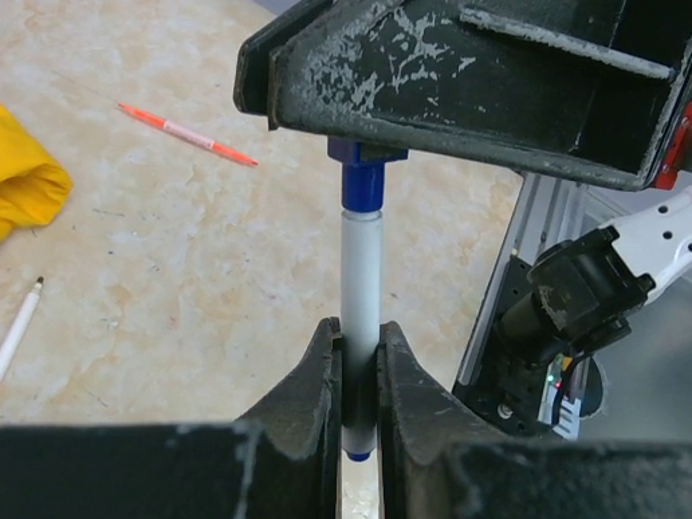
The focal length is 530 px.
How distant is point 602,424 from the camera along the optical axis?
1.645 feet

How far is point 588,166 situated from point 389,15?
5.1 cm

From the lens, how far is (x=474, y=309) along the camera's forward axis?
20.74 inches

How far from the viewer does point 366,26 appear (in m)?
0.08

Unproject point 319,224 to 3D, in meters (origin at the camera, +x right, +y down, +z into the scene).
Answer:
(-0.025, -0.034, 0.513)

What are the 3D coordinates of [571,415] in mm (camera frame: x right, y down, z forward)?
(218, 150, 494)

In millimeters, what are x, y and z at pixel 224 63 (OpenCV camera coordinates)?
(-135, -218, 588)

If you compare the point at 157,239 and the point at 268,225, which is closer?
the point at 157,239

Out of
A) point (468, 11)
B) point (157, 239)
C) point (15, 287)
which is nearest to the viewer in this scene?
point (468, 11)

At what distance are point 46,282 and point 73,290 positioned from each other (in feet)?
0.06

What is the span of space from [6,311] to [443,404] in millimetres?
378

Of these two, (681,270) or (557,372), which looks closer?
(681,270)

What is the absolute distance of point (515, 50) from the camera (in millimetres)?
98

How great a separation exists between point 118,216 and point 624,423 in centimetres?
51.4

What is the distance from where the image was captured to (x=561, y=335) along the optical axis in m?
0.44

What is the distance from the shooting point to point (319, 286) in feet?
1.56

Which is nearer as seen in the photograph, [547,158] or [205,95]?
[547,158]

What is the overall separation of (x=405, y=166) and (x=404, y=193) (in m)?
0.04

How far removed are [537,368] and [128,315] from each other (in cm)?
36.6

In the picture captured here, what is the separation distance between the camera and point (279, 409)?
0.280 ft

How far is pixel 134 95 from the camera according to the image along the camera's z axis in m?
0.52

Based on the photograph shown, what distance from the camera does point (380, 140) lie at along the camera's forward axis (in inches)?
3.59

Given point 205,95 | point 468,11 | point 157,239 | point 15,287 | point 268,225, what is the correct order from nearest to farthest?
point 468,11 < point 15,287 < point 157,239 < point 268,225 < point 205,95
